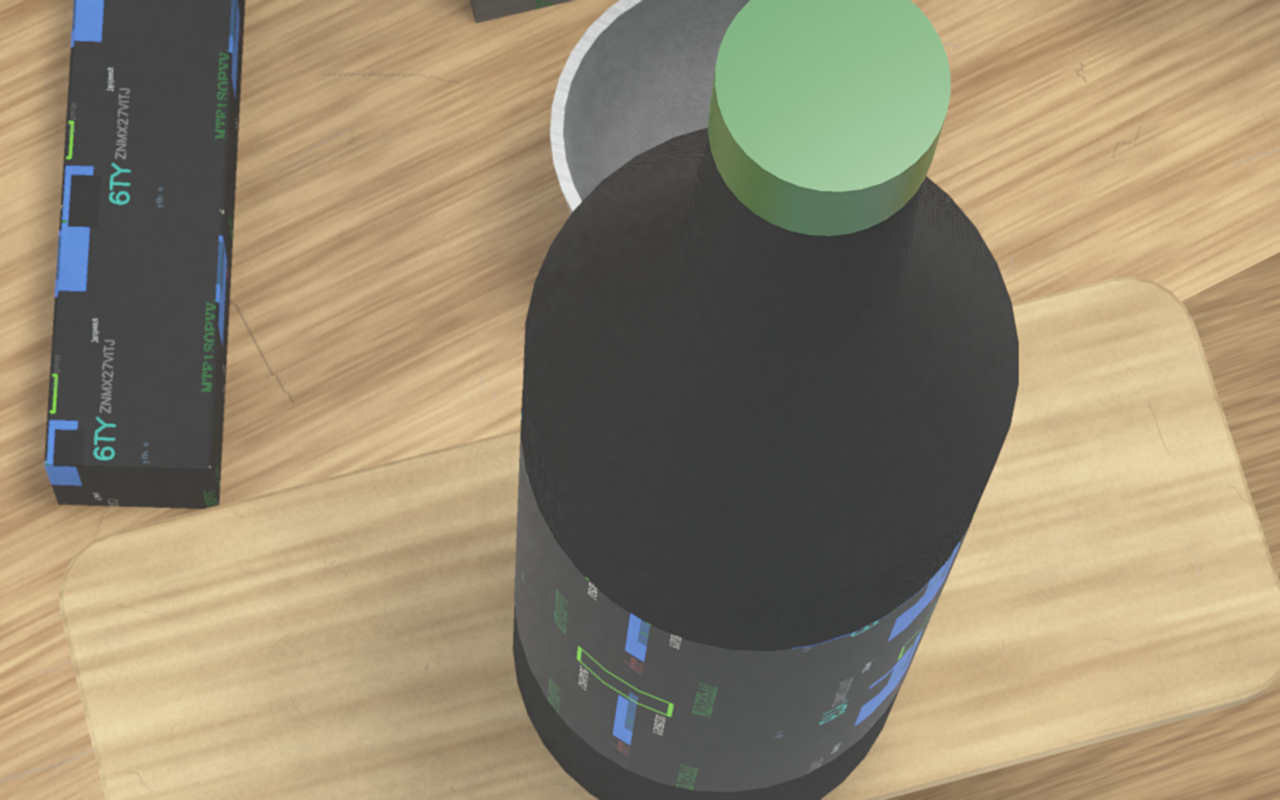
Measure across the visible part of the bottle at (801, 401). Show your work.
Physical span ≈ 7.4 cm
Endpoints: (522, 391), (1013, 409)
Span in pixels = √((1013 − 522)² + (409 − 391)²) = 491 px
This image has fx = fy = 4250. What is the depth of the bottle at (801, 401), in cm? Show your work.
Depth = focal length × physical span / span in pixels = 4250 × 7.4 / 491 = 64.1 cm
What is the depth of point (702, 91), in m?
1.075
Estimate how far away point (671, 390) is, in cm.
61.2
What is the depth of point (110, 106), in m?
1.068
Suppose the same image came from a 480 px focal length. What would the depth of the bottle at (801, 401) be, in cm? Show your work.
Depth = focal length × physical span / span in pixels = 480 × 7.4 / 491 = 7.2 cm
